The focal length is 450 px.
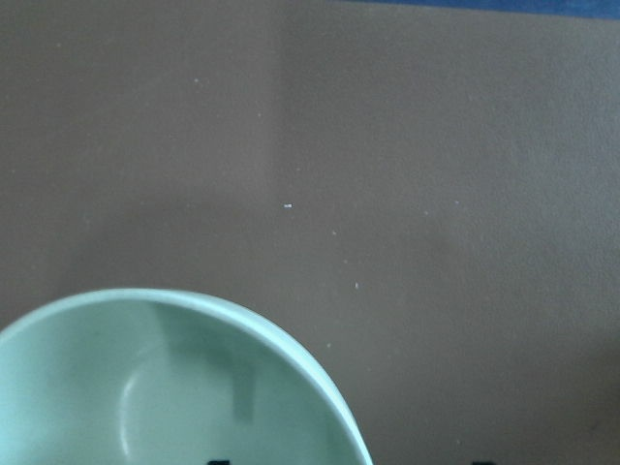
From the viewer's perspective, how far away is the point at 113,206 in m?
0.178

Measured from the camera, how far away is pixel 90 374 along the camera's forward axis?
17.0cm

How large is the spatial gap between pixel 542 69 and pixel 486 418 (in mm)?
128

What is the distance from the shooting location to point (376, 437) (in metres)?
0.171

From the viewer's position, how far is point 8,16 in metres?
0.179

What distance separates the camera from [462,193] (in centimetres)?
16.2

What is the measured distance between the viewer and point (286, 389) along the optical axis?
0.171m

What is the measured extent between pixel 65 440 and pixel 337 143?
0.498ft

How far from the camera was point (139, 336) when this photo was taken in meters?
0.173

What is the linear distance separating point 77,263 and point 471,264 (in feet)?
0.504

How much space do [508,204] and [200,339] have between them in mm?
125

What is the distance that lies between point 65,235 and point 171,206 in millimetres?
47

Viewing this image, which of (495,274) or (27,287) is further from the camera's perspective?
(27,287)

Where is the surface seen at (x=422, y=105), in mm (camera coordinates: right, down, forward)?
(40, -46, 162)

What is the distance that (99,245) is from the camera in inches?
7.07

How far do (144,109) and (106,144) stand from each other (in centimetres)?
2.1

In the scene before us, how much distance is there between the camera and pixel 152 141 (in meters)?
0.175

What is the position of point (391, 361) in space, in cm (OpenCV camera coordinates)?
(3.0, 4.9, 16.9)

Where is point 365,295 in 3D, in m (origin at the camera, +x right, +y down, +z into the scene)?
(0.020, 0.024, 0.168)
